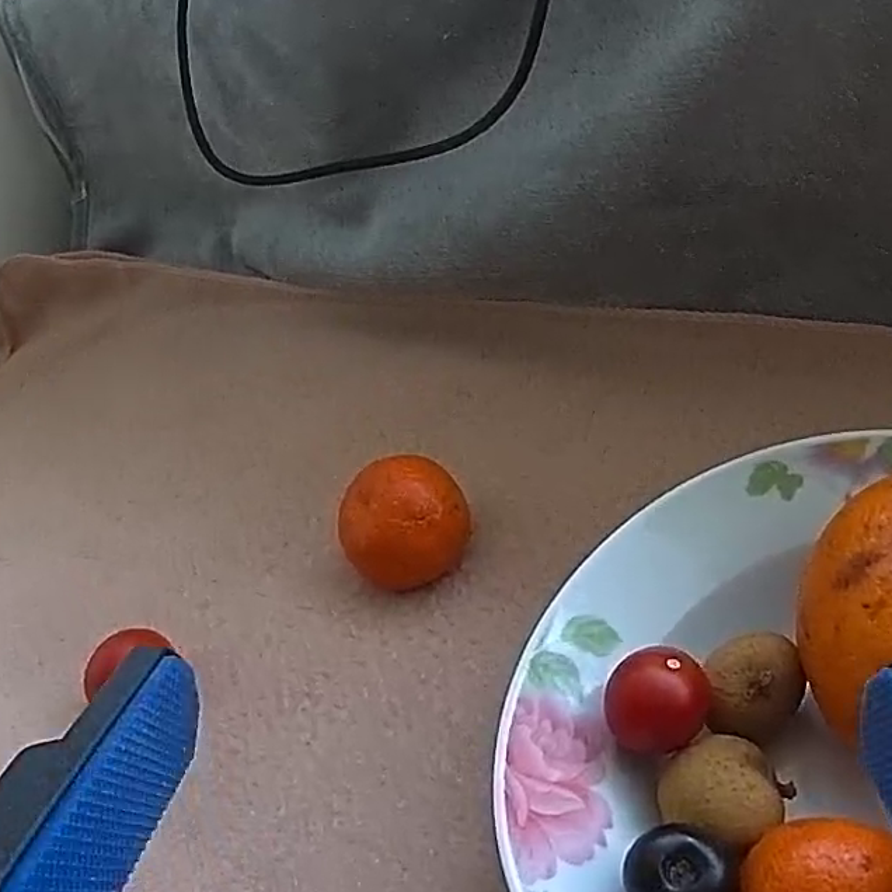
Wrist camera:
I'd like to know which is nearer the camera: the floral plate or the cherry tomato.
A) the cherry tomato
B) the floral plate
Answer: A)
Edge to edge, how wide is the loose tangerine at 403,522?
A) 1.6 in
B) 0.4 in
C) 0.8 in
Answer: A)
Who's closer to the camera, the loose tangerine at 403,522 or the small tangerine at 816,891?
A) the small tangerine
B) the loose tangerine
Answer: A)
